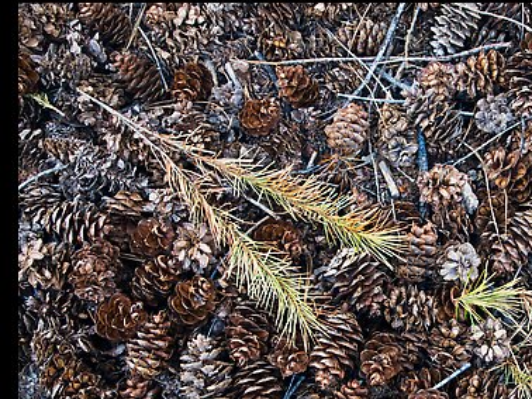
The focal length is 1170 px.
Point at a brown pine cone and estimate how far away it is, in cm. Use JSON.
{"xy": [206, 381], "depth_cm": 63.3}
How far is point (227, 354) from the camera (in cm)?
63.8
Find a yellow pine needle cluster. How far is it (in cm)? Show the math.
Position in the image: (290, 199)
Opposite edges: (79, 92), (386, 261)
Span in the image = √((386 − 79)² + (261 − 92)²) = 350 px
Actual span ≈ 19.0 cm
Distance = focal length × actual span / span in the image = 1170 × 19.0 / 350 = 63.5 cm
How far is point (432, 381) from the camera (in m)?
0.640
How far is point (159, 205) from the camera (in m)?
0.639
